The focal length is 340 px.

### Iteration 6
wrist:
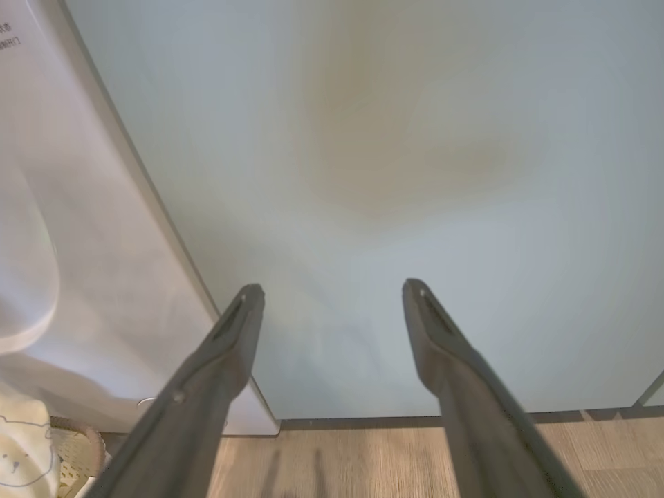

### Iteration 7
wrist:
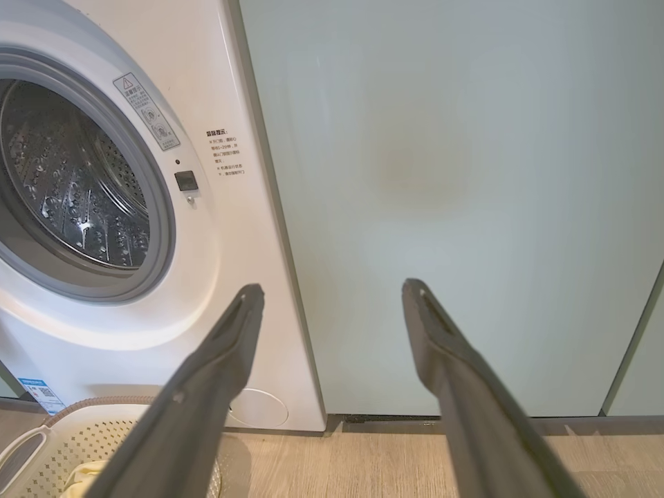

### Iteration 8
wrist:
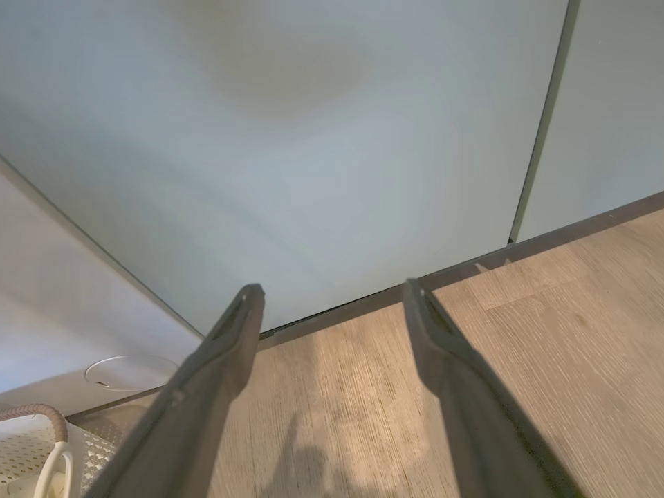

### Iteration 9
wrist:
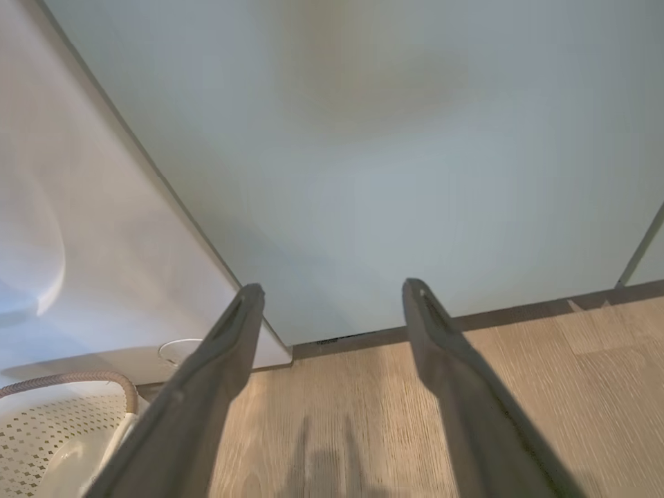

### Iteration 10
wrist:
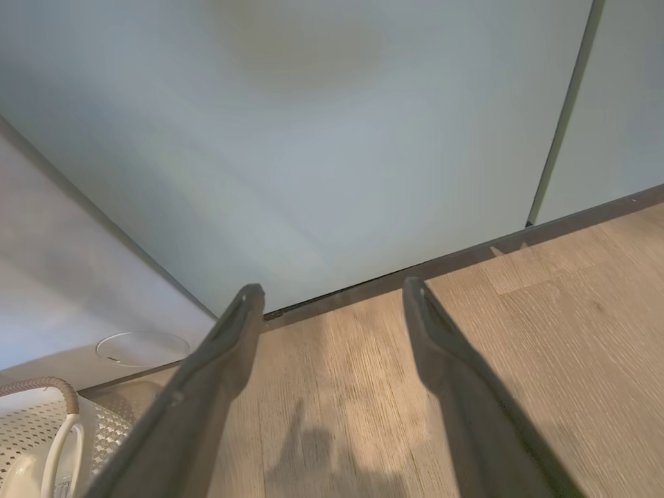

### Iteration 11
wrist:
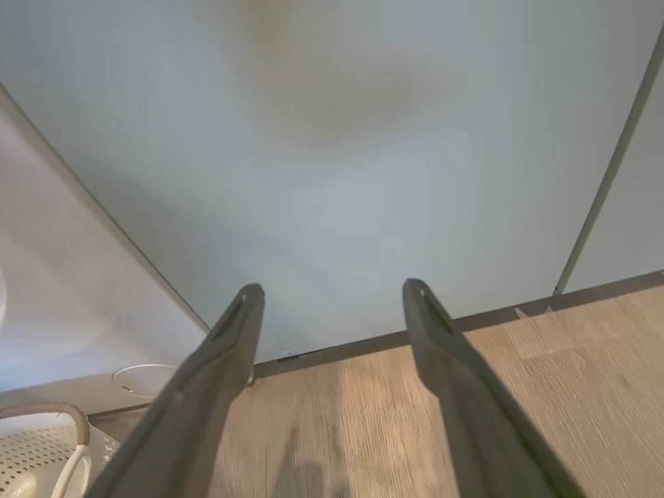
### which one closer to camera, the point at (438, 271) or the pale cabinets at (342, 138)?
pale cabinets at (342, 138)

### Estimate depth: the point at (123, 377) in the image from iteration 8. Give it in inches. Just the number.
17.9

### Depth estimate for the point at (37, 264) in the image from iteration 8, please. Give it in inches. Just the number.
11.2

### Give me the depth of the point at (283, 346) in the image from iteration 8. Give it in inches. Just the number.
20.9

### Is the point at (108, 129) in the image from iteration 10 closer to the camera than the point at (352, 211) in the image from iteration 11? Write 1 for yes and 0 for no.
1

